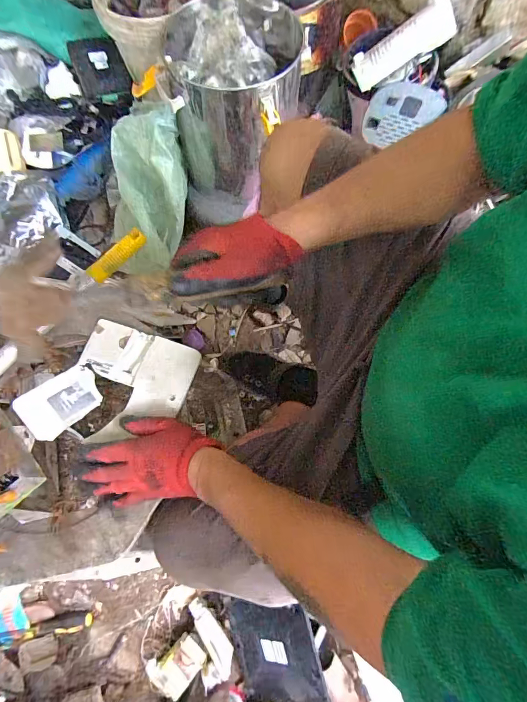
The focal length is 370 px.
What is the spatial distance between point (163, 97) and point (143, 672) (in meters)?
1.150

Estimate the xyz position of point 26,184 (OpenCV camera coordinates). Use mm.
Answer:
(-614, -428, 927)

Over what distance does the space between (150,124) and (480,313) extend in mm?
746

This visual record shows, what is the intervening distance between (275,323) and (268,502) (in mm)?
628

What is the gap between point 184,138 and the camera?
0.828m

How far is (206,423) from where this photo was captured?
874mm

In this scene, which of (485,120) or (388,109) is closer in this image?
(485,120)

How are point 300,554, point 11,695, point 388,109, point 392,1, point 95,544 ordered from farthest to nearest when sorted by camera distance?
point 392,1
point 388,109
point 11,695
point 95,544
point 300,554

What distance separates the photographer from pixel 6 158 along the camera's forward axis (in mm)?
902

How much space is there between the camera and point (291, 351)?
0.944 m

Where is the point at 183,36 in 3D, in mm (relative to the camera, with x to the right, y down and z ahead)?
(-178, -690, 809)

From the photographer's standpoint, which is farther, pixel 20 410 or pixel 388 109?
pixel 388 109

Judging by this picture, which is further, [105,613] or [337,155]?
[105,613]

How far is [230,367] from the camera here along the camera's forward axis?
87.7cm

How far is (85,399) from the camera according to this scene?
52.8cm

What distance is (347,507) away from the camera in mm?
370

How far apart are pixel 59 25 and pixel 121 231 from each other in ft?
1.958

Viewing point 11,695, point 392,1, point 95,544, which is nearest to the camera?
point 95,544

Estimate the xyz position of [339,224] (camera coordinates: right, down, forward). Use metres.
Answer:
(0.077, -0.130, 0.383)

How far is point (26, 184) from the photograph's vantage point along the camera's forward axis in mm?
927

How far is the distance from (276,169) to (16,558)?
2.021 ft

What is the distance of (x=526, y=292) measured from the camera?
0.363 metres

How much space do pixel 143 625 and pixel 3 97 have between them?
4.358 feet
